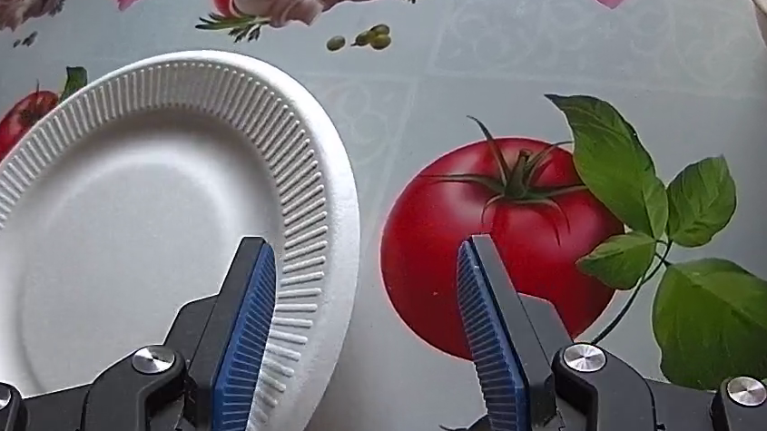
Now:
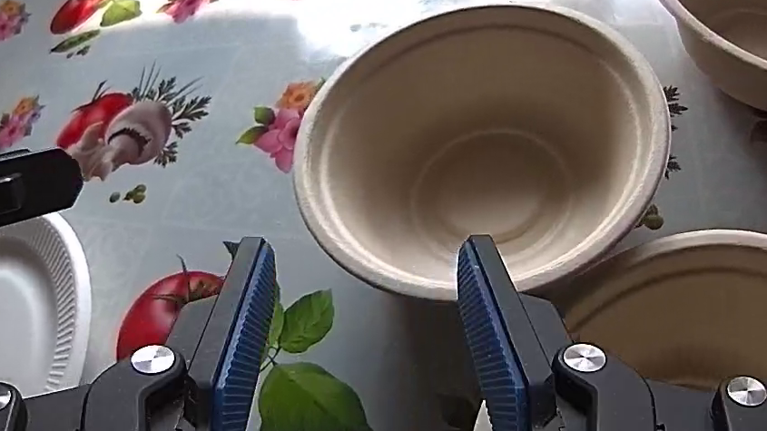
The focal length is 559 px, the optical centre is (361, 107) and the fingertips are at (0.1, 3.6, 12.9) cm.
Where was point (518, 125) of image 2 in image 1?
out of view
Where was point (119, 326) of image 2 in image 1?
[382, 225]
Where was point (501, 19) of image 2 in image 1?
out of view
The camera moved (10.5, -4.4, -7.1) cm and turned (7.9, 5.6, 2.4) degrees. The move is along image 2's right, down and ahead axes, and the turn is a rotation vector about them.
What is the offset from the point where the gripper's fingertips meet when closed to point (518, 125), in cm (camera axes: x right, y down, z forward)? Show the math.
Same point in image 1: out of view, so can't triangulate
Estimated depth: about 23.4 cm
Right of the camera: about 6.8 cm
Down from the camera: about 0.8 cm
Offset = (right, down, depth) - fingertips = (6.8, 0.8, 23.4) - (0.1, 3.6, 12.9) = (6.7, -2.8, 10.5) cm
Between the fingers? no
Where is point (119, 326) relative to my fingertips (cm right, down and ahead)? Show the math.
Same point in image 1: (382, 225)
Lens distortion: too large to triangulate
Estimated depth: about 22.9 cm
Right of the camera: about -11.3 cm
Down from the camera: about 10.2 cm
Offset = (right, down, depth) - fingertips = (-11.3, 10.2, 22.9) - (0.1, 3.6, 12.9) = (-11.4, 6.6, 10.0) cm
Between the fingers? no
